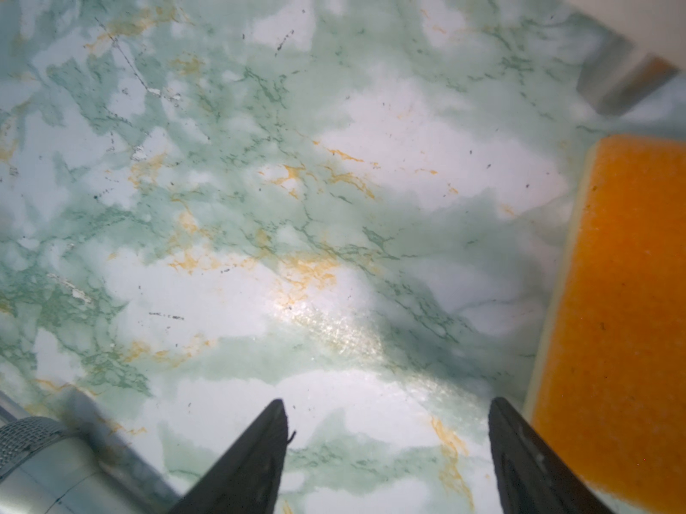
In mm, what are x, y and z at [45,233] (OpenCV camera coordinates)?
(-203, -16, 236)

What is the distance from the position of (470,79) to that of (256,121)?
11.0cm

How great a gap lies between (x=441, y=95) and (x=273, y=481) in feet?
0.486

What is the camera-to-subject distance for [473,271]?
121mm

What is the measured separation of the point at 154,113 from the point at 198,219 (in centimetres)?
6.7

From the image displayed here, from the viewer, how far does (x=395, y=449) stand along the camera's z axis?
142 millimetres

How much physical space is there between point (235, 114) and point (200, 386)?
15.0 cm

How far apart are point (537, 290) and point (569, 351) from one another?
27mm

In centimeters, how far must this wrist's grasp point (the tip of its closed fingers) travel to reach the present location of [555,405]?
6.3

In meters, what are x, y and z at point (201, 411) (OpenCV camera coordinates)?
(-0.082, 0.087, 0.191)

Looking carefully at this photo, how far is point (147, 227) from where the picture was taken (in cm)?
19.8

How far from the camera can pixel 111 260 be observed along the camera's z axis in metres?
0.213

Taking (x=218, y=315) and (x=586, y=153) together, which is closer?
(x=586, y=153)

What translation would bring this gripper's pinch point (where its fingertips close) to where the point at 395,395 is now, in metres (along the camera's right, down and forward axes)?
(0.013, 0.015, 0.046)

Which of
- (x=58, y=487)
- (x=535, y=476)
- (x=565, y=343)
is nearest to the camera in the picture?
(x=535, y=476)

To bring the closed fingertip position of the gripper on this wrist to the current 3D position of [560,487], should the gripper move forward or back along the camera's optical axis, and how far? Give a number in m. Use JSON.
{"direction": "back", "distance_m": 0.040}

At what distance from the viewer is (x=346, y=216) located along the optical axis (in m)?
0.144

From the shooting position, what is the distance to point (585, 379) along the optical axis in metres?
0.090

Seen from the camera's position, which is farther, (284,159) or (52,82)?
(52,82)

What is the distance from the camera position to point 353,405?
15.0 cm

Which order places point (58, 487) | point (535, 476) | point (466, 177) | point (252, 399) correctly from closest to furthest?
point (535, 476) → point (466, 177) → point (252, 399) → point (58, 487)

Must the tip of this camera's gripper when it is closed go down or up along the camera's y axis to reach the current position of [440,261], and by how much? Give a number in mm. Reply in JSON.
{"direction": "up", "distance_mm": 46}

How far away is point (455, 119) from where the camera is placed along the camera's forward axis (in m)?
0.120

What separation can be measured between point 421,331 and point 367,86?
112mm

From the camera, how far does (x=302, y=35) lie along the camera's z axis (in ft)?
0.483

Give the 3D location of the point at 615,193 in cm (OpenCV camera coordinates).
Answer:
(9.2, -2.0, 8.3)

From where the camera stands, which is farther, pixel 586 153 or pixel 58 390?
pixel 58 390
